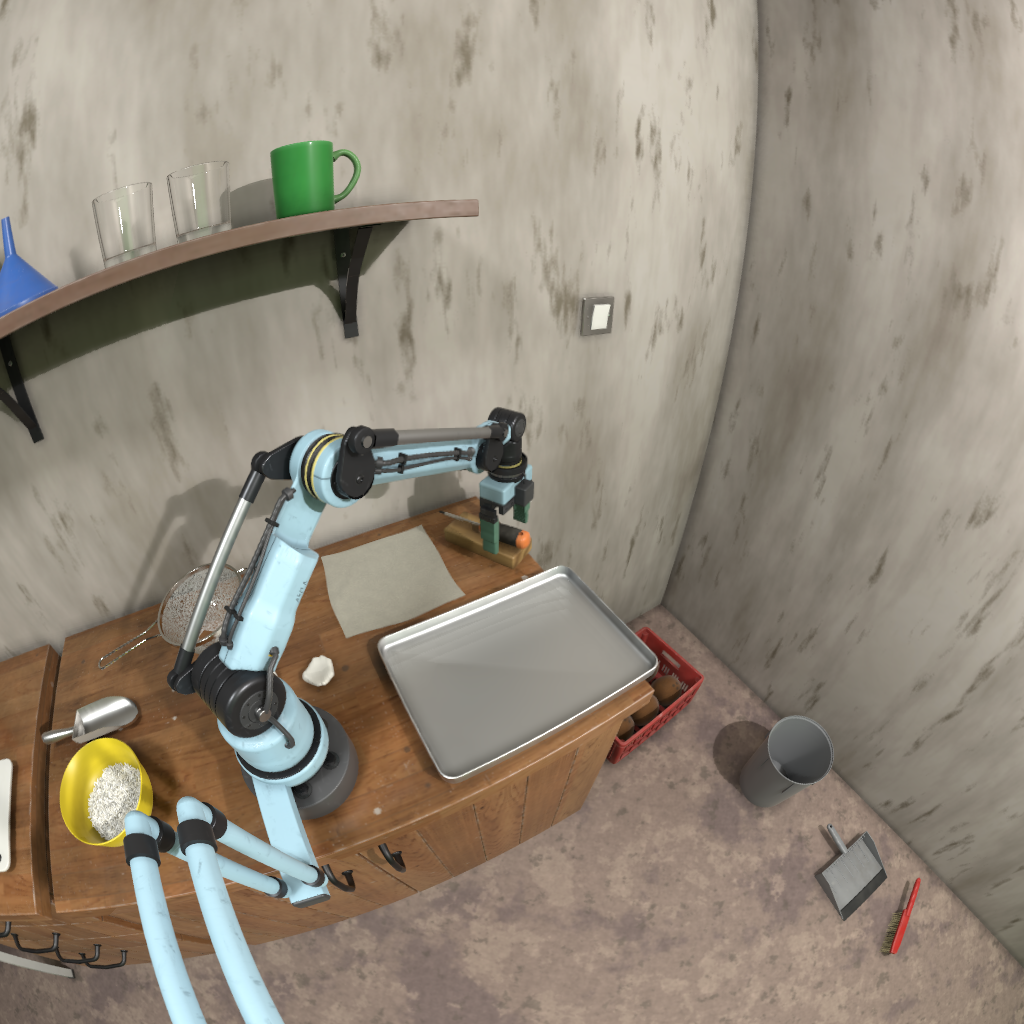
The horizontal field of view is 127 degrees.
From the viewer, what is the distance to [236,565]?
0.798m

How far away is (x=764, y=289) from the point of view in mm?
1044

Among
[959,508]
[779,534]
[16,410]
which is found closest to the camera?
[16,410]

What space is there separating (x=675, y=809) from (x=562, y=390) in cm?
129.1

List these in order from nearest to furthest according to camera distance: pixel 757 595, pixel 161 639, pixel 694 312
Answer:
pixel 161 639 → pixel 694 312 → pixel 757 595

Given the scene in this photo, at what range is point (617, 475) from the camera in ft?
4.142

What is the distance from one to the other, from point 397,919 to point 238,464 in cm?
125.2

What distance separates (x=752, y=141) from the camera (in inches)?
32.99

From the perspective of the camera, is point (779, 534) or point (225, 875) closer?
point (225, 875)

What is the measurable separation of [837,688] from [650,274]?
1361 mm

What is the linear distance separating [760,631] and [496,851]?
112.5 centimetres

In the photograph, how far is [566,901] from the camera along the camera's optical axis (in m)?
0.974

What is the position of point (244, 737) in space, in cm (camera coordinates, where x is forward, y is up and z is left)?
(36.6, -22.3, 26.4)

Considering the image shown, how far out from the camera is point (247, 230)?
0.352 meters

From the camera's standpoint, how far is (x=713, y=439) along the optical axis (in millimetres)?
1404

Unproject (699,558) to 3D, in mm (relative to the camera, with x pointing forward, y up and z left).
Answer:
(1623, -173, -699)

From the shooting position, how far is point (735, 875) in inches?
38.55

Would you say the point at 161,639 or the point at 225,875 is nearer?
the point at 225,875

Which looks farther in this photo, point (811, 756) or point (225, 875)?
point (811, 756)

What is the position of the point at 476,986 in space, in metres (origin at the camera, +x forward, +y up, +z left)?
(0.760, -1.260, 0.094)

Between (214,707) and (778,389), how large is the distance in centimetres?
140.2

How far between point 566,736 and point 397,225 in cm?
81.2

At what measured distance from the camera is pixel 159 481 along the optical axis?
63.2 cm
